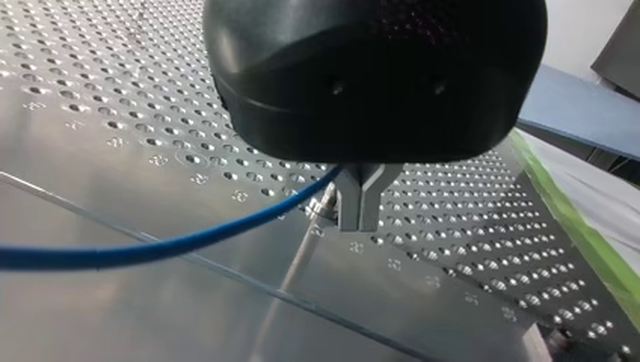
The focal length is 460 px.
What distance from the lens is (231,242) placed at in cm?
18.1

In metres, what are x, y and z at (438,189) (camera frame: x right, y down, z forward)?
(0.083, -0.004, 0.337)

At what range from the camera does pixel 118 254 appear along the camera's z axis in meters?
0.146

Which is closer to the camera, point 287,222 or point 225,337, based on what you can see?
point 225,337

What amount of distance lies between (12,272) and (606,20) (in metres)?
1.586

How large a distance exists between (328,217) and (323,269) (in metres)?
0.045

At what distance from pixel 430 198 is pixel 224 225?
176 millimetres

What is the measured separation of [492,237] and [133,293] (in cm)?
23.0

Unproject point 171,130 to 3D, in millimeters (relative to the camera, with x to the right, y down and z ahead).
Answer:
(-82, -35, 245)

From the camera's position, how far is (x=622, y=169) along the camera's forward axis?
34.28 inches

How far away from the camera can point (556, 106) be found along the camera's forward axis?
3.146 feet

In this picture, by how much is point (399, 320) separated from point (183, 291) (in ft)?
0.275

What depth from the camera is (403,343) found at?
0.559 ft

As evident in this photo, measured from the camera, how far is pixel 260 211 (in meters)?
0.196

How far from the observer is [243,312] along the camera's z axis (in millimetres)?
150

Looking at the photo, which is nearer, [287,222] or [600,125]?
[287,222]

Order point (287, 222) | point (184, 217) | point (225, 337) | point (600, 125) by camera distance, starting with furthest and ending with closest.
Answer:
point (600, 125)
point (287, 222)
point (184, 217)
point (225, 337)

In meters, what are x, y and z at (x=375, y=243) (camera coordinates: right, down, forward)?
(0.025, 0.024, 0.228)

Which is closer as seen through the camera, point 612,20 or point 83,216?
point 83,216

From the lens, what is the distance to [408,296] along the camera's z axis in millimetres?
199

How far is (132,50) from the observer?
0.324 m

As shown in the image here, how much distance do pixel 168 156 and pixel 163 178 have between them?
2.2cm

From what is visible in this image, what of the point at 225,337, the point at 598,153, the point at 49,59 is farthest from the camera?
the point at 598,153
